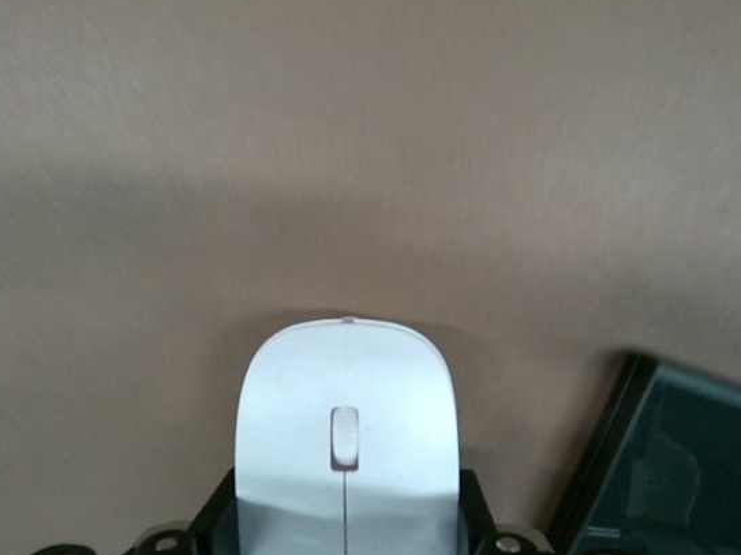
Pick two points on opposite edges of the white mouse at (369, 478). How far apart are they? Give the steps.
Physical size ≈ 5.4 cm
Edge pixels: (236, 478), (457, 478)
Size in pixels = 457 − 236 = 221 px
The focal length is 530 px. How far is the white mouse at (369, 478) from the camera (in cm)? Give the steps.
Distance from the camera = focal length × physical size / size in pixels = 530 × 5.4 / 221 = 13.0 cm
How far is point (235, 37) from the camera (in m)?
0.138
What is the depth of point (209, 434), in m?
0.159
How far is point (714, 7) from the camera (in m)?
0.134
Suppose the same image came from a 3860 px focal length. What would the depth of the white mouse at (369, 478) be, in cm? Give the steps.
Distance from the camera = focal length × physical size / size in pixels = 3860 × 5.4 / 221 = 94.3 cm
